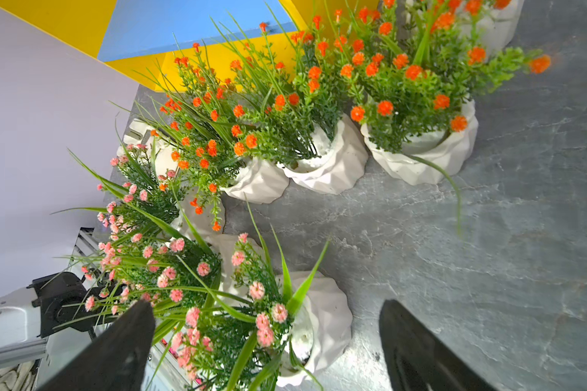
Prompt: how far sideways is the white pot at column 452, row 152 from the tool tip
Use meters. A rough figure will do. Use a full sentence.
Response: Centering the tool tip on the white pot at column 452, row 152 calls for a sideways translation of 0.15 meters to the right.

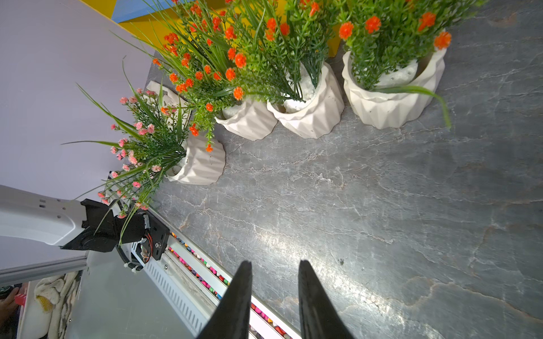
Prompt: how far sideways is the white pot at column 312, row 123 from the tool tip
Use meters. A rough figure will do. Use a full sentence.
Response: Centering the tool tip on the white pot at column 312, row 123 calls for a sideways translation of 0.05 meters to the right.

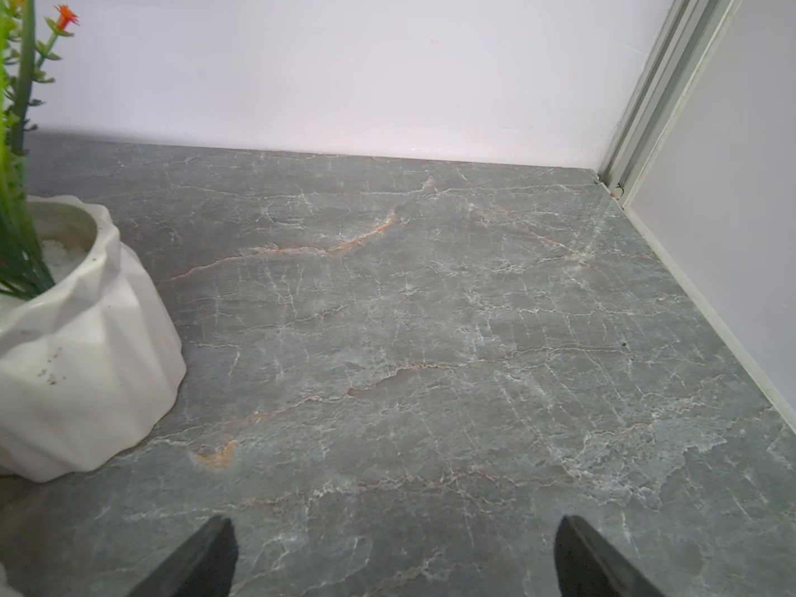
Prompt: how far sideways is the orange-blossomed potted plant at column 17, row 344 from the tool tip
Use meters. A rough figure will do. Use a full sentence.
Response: Centering the tool tip on the orange-blossomed potted plant at column 17, row 344 calls for a sideways translation of 0.12 meters to the left.

